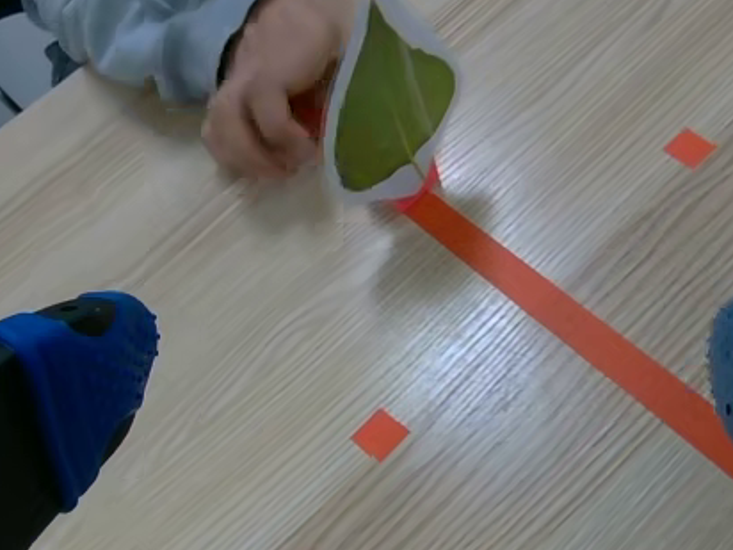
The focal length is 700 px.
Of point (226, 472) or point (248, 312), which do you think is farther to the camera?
point (248, 312)

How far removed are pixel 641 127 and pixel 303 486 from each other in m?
0.247

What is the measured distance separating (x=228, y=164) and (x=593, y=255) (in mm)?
208

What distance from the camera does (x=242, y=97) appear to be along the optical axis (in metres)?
0.369

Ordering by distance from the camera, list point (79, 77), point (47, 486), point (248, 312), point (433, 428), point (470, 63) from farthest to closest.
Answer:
1. point (79, 77)
2. point (470, 63)
3. point (248, 312)
4. point (433, 428)
5. point (47, 486)

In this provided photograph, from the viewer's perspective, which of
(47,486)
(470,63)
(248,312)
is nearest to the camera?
(47,486)

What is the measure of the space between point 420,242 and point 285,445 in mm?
123

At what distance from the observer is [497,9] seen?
428 mm

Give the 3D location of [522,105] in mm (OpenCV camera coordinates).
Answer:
(86, -94, 388)

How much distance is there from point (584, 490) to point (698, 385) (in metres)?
0.066

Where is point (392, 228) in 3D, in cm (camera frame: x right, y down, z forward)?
(1.4, -2.4, 37.3)

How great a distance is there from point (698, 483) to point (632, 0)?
0.899 feet

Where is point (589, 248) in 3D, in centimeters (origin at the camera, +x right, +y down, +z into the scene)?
(10.8, -1.3, 33.6)

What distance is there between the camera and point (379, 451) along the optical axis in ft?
1.037

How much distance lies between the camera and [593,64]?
15.28 inches

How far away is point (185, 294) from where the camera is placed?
39.0 cm

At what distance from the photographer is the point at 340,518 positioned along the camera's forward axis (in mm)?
306

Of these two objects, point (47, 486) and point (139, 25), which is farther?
point (139, 25)

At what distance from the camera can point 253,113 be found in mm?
369

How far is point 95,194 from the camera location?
1.469ft

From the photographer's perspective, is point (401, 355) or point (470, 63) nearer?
point (401, 355)

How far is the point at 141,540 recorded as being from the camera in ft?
1.074

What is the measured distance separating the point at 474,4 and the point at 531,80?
0.250ft
